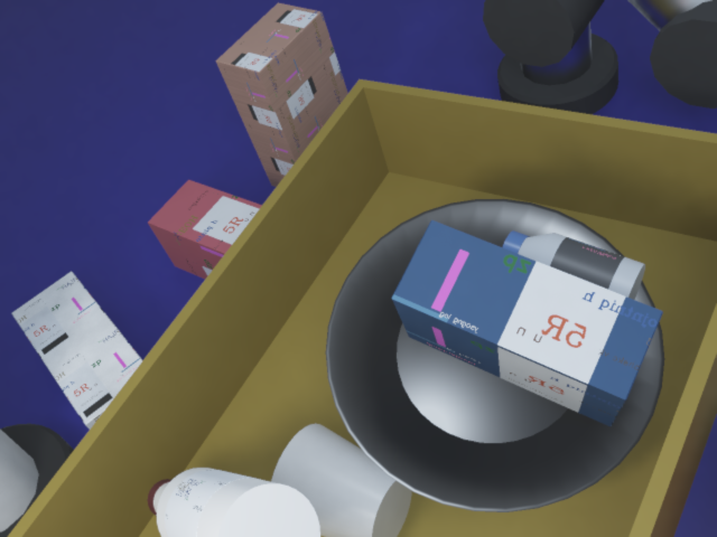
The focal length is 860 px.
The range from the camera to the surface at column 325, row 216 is 33.4 inches.
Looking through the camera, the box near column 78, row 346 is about 30.9 inches away.
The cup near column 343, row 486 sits 24.5 inches from the camera.
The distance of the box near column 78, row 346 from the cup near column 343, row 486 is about 12.1 inches.
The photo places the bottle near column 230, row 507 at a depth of 18.3 inches.
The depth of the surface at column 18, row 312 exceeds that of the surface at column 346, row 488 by 8.4 inches.
